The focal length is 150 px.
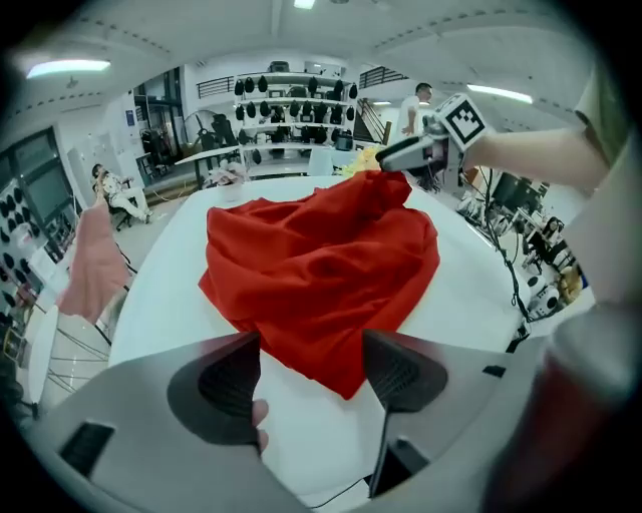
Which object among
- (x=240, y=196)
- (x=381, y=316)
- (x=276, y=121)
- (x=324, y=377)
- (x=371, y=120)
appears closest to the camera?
(x=324, y=377)

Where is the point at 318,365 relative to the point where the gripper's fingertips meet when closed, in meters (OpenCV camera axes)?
(-0.007, 0.031, -0.008)

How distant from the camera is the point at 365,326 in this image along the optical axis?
4.97 inches

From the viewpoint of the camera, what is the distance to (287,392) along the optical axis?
0.331 ft

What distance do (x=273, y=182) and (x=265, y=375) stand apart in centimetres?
46.0

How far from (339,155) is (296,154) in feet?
7.63

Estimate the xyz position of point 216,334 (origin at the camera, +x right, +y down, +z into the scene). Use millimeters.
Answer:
(-108, 83, 133)

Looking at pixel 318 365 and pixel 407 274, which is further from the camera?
pixel 407 274

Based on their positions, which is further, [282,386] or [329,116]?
[329,116]

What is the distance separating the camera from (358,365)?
10.4 cm

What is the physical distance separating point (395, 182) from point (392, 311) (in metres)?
0.22

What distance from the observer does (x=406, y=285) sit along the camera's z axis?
0.526 feet

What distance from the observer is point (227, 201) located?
32.0 centimetres

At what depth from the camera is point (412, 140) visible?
0.22m

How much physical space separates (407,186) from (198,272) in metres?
0.38

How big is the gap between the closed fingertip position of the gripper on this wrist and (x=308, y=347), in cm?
2.5

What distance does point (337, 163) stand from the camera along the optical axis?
1.83m

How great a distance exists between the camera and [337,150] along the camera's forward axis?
186.3 cm

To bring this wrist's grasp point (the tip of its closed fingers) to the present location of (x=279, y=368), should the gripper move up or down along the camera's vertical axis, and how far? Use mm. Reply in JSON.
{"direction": "down", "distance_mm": 46}

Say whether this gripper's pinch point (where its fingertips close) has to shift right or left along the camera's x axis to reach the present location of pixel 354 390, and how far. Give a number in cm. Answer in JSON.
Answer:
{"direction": "right", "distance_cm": 2.1}

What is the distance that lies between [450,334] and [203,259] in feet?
1.17

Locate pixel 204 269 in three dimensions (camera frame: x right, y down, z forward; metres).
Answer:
(-0.165, 0.018, 0.190)

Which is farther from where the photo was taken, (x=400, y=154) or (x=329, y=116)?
(x=329, y=116)

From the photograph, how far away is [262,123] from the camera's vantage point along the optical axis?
198.3cm

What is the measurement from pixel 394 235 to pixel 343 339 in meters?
0.15

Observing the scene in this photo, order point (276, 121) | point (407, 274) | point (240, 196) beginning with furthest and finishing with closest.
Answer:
point (276, 121) → point (240, 196) → point (407, 274)

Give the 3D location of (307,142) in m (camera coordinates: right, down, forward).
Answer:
(-0.192, -2.132, 2.428)
